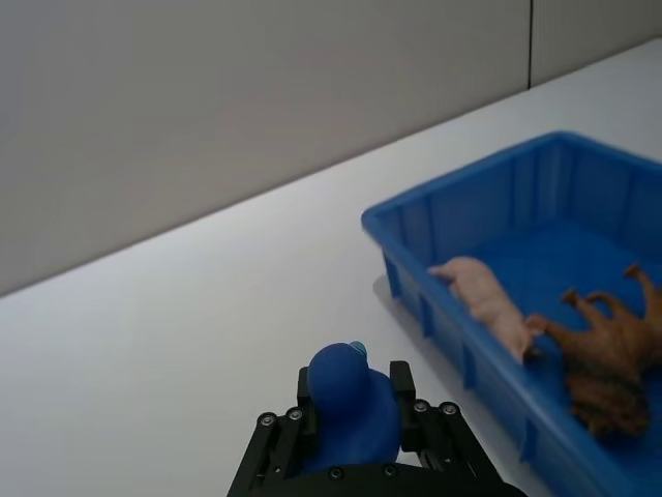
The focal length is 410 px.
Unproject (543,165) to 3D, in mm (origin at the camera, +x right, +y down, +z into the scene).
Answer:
(161, -59, 310)

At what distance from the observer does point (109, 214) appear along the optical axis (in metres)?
0.452

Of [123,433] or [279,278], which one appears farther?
[279,278]

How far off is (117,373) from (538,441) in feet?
0.951

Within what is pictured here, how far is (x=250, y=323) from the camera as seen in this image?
12.77 inches

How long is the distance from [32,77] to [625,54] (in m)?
0.746

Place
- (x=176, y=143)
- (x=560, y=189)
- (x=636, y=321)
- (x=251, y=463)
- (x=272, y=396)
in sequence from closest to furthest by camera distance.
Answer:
(x=251, y=463), (x=636, y=321), (x=272, y=396), (x=560, y=189), (x=176, y=143)

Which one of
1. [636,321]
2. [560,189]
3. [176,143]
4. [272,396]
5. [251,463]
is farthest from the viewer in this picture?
[176,143]

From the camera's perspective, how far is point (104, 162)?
16.76 inches

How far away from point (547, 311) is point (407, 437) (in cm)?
15.9

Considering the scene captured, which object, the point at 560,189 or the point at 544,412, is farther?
the point at 560,189

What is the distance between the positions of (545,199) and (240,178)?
32.8 centimetres

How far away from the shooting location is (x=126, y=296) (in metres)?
0.387

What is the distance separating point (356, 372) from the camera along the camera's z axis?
15.1 centimetres

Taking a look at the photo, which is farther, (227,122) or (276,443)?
(227,122)

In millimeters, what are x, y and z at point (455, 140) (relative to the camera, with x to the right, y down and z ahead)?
(148, -123, 491)

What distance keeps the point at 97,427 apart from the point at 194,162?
284 mm

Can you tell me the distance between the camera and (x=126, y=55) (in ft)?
1.276

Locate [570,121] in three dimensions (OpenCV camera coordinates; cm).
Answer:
(27.4, -13.9, 46.6)

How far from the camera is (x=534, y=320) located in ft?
0.734

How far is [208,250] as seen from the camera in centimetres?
42.0

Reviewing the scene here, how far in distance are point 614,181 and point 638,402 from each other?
153 mm

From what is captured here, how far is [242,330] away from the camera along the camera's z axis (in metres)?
0.320
